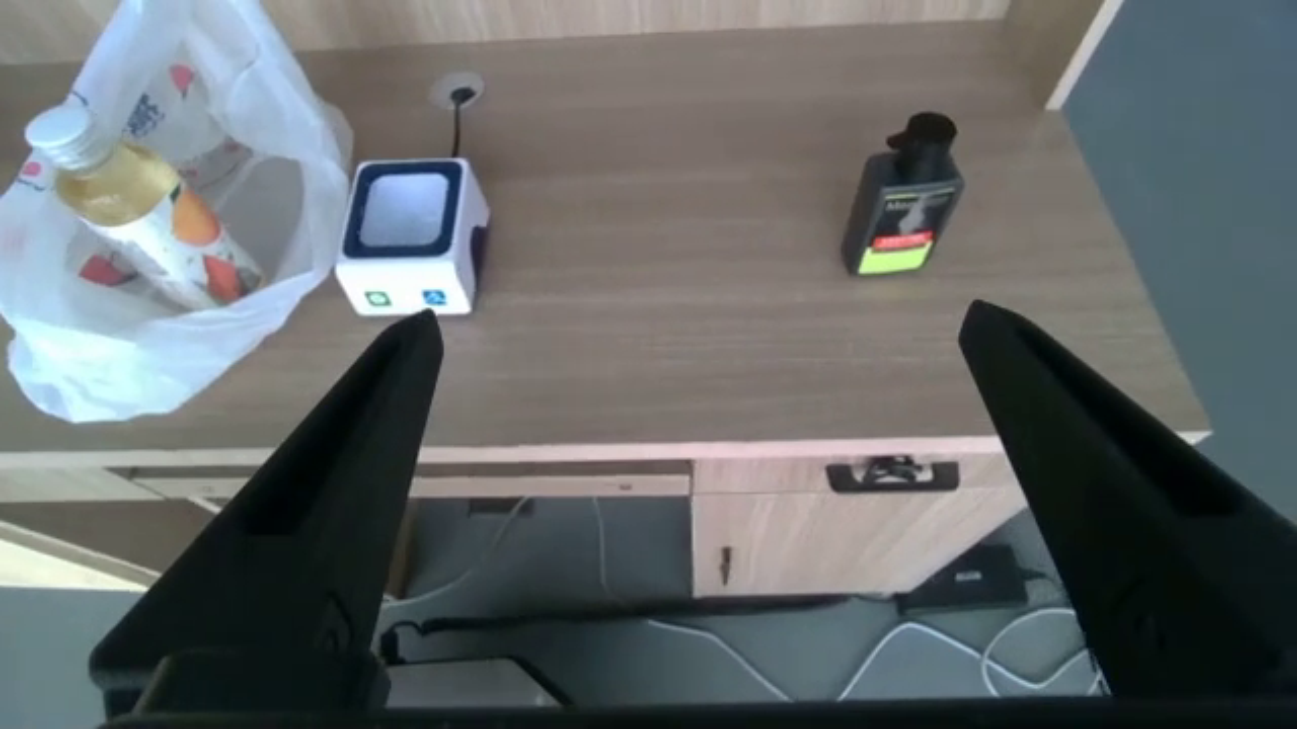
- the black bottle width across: 6.8 cm
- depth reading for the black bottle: 45.0 cm
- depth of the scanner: 49.6 cm
